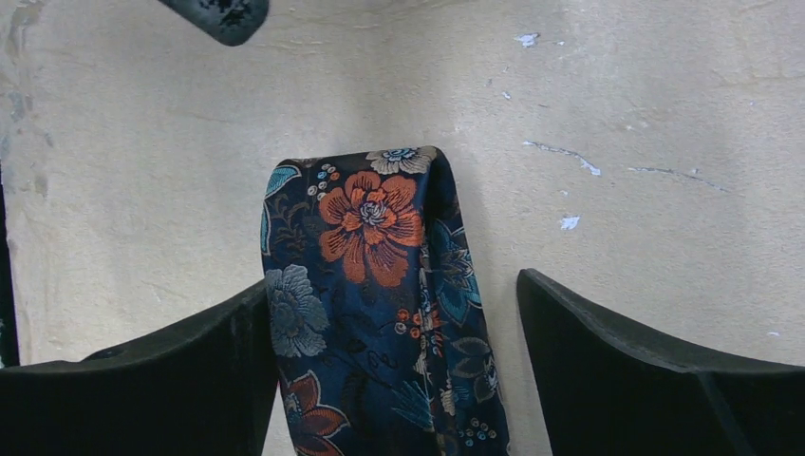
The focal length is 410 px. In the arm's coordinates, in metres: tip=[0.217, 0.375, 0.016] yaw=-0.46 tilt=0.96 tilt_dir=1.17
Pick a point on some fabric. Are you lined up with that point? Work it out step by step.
Fabric: at (389, 385)
Where the gripper would land if lowered vertically: (405, 276)
Gap right in the picture ≈ 0.000 m
Gap up in the picture ≈ -0.025 m
Picture right, in the arm's axes = (cos(yaw), sin(yaw)) = (cos(-0.46), sin(-0.46)) = (0.896, -0.444)
Picture up, in the arm's axes = (-sin(yaw), cos(yaw)) = (0.444, 0.896)
Move = gap right · picture right + gap up · picture up = 0.000 · (0.896, -0.444) + (-0.025) · (0.444, 0.896) = (-0.011, -0.022) m
New position = tip + move = (0.217, 0.375) + (-0.011, -0.022) = (0.206, 0.353) m
Length of the move = √((-0.011)² + (-0.022)²) = 0.025 m
Lined up (within 0.02 m)? 0.025 ≥ 0.02, so no
